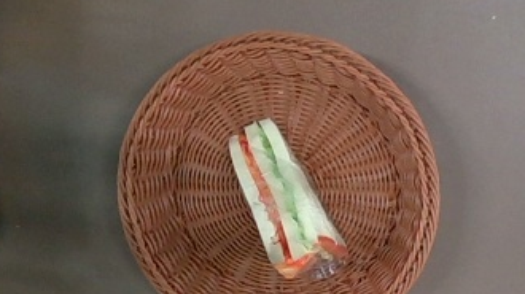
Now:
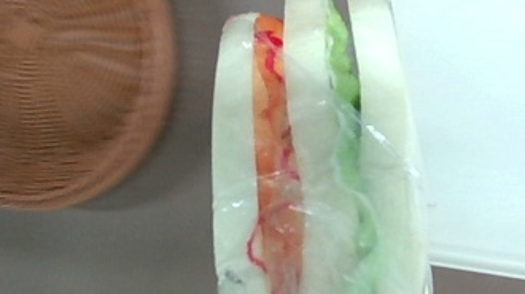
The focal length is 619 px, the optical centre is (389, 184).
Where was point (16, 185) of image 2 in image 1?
out of view
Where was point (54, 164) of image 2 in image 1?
out of view
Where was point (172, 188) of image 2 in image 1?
out of view
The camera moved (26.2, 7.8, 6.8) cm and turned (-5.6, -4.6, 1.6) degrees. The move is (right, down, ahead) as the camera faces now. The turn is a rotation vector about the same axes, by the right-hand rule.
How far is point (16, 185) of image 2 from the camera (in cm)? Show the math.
Same point in image 1: out of view, so can't triangulate
Depth by eye ≈ 54.0 cm
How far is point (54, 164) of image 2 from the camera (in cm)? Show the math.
Same point in image 1: out of view, so can't triangulate
Depth by eye ≈ 54.7 cm
